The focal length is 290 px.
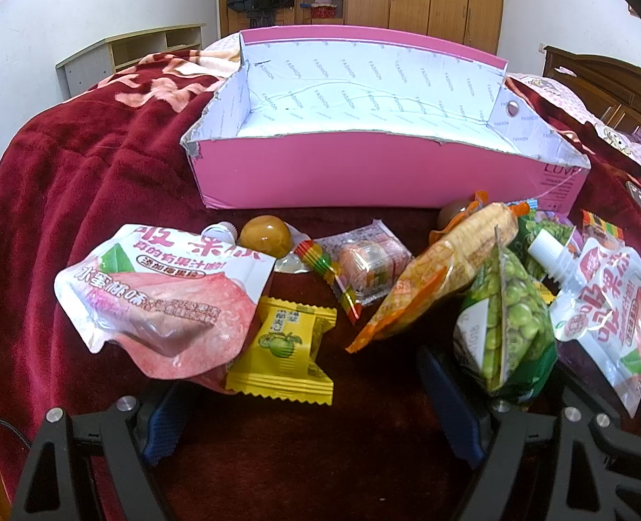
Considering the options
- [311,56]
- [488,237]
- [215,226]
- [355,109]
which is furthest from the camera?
[355,109]

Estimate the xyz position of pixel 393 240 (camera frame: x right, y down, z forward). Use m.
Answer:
(0.034, -0.010, 0.131)

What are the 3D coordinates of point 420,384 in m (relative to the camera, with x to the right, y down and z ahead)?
(0.040, 0.049, 0.101)

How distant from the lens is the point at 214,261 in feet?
0.317

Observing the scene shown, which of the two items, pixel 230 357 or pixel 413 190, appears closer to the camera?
pixel 230 357

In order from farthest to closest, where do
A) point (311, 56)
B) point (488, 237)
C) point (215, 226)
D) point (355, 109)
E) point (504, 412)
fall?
point (355, 109) > point (311, 56) > point (215, 226) > point (488, 237) > point (504, 412)

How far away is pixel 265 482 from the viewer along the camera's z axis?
0.072 metres

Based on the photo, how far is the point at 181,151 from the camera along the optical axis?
0.186 meters

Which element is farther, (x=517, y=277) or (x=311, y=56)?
(x=311, y=56)

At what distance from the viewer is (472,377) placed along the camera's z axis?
2.94 inches

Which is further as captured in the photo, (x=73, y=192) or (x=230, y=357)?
(x=73, y=192)

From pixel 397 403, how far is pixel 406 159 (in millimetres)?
113

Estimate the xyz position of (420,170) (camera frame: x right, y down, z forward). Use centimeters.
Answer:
(5.4, -4.8, 14.0)

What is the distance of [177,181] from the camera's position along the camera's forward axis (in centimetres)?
17.0

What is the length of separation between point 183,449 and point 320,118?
0.267 m

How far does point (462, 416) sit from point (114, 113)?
404 millimetres

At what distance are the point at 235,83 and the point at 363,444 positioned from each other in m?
0.264

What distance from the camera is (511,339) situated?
0.062 metres

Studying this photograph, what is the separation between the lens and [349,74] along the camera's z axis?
236mm

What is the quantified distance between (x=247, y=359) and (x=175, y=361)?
0.023m

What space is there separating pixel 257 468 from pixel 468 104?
35.3 cm

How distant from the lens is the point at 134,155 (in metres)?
0.161

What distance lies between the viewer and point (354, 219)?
160mm
